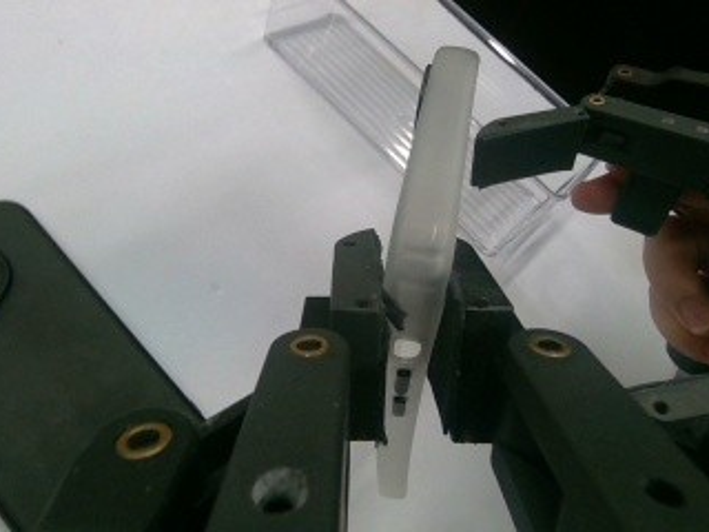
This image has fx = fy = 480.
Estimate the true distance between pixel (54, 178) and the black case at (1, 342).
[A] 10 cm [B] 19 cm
A
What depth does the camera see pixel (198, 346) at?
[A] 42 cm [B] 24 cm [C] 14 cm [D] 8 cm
B
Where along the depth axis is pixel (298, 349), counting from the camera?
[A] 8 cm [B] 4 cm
A
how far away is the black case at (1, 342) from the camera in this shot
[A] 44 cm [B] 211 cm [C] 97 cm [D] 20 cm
D
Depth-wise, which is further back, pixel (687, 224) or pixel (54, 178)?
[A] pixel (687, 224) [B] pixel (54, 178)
B
